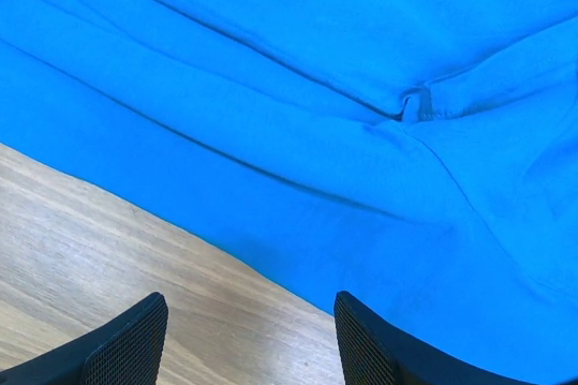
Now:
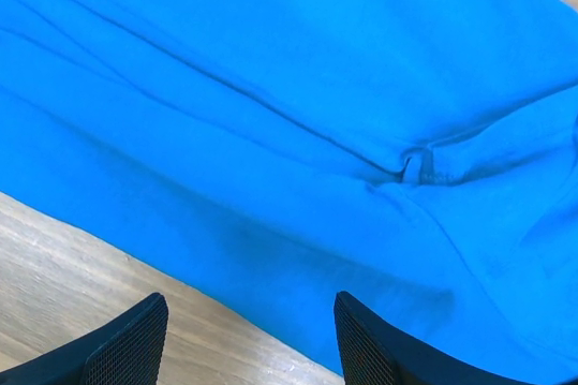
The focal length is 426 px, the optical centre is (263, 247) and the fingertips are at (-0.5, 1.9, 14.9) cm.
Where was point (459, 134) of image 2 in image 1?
[457, 71]
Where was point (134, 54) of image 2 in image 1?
[133, 7]
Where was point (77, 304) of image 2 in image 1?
[85, 257]
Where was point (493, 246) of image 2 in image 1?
[495, 181]
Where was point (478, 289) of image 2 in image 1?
[481, 225]
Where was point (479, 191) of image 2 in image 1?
[480, 127]
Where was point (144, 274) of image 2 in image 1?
[149, 224]
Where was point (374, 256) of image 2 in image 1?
[375, 195]
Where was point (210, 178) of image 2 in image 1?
[210, 126]
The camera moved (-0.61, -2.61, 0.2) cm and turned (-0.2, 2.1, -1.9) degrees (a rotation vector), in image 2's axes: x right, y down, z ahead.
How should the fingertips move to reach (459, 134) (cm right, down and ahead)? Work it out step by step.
In image 1: (457, 71)
Lens distortion: small
Without the rotation = (457, 71) rotated by (0.2, -2.1, 1.9) degrees = (444, 78)
Parallax in y = 78 - 134 = -56 px
Pixels from centre = 78 - 247 = -169 px
Depth = (focal length · move down - pixels from centre · move ahead) / parallax = (426 · (-2.61) - (-169) · 0.2) / (-56) = (-1111.86 - (-33.8)) / (-56) = -1078.06 / (-56) = 19.3 cm
Right of the camera = (x - centre x) · depth / focal length = (459 - 263) · 19.3 / 426 = 8.9 cm
Down from the camera = (y - centre y) · depth / focal length = (134 - 247) · 19.3 / 426 = -5.1 cm
Offset = (right, down, depth) - fingertips = (8.9, -5.1, 19.3) - (-0.5, 1.9, 14.9) = (9.4, -7.0, 4.4) cm
Would closing now pinch that exact spot? no
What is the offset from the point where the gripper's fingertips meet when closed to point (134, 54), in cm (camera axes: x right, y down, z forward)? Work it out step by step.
In image 1: (133, 7)
Lens distortion: small
Without the rotation = (133, 7) rotated by (0.2, -2.1, 1.9) degrees = (124, -2)
Parallax in y = -2 - 54 = -56 px
Pixels from centre = -2 - 247 = -249 px
Depth = (focal length · move down - pixels from centre · move ahead) / parallax = (426 · (-2.61) - (-249) · 0.2) / (-56) = (-1111.86 - (-49.8)) / (-56) = -1062.06 / (-56) = 19.0 cm
Right of the camera ≈ -5.8 cm
Down from the camera ≈ -8.7 cm
Offset = (right, down, depth) - fingertips = (-5.8, -8.7, 19.0) - (-0.5, 1.9, 14.9) = (-5.3, -10.6, 4.1) cm
Would closing now pinch that exact spot? no
